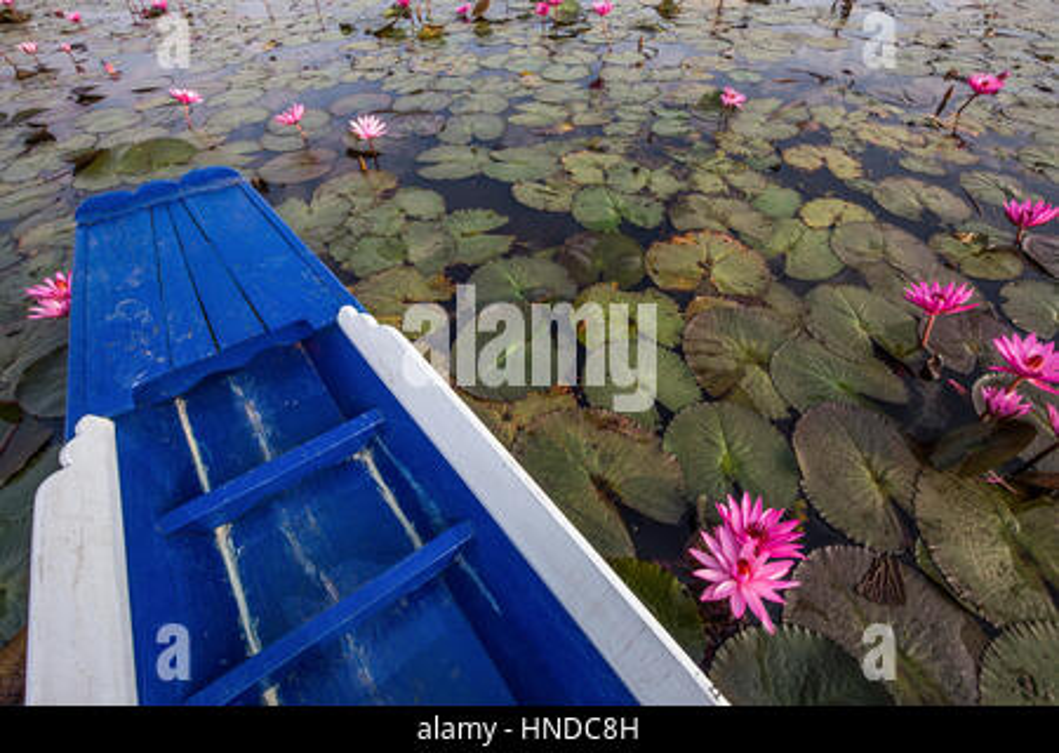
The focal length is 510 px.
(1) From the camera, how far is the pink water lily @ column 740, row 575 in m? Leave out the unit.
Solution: 0.762
